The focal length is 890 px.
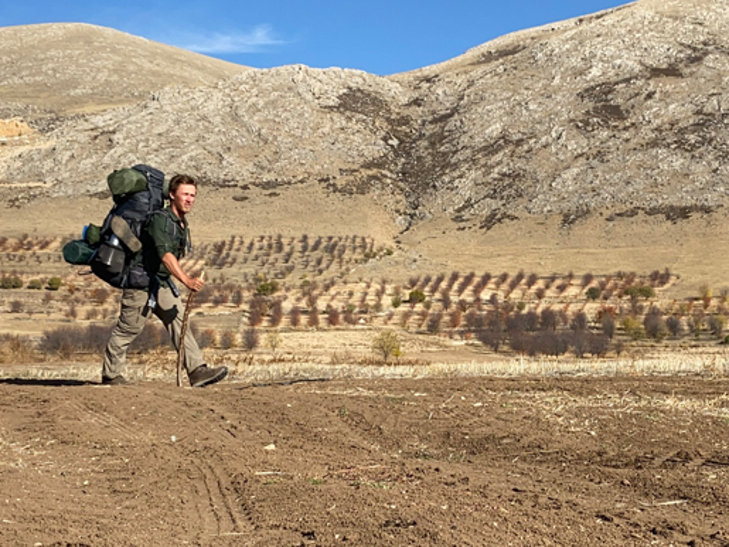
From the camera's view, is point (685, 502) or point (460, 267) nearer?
point (685, 502)

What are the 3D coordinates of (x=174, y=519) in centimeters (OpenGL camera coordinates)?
(-111, -144, -522)

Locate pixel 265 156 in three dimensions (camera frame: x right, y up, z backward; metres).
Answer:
(-7.45, 8.80, -67.32)

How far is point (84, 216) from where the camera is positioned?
5837 cm

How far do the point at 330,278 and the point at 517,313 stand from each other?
16.1m

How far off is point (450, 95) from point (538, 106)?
1230 centimetres

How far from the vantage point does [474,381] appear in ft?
39.2

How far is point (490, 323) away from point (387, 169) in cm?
3986

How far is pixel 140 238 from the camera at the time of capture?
10069 mm

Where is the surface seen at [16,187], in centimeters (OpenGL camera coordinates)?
(-2517, 618, -6529)

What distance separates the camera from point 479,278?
1760 inches

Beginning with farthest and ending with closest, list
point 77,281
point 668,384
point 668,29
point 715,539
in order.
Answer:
point 668,29, point 77,281, point 668,384, point 715,539

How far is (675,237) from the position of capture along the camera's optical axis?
49.5m

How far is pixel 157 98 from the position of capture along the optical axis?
74741 millimetres

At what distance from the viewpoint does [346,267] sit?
1909 inches

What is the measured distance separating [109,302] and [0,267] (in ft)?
50.7

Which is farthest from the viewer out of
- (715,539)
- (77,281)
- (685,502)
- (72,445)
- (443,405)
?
(77,281)

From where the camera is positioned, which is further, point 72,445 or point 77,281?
point 77,281

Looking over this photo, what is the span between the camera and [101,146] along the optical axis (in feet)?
224

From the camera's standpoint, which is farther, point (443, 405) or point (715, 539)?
point (443, 405)

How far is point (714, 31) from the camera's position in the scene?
72540 millimetres

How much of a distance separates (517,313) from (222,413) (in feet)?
75.2

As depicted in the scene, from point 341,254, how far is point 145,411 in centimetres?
4291
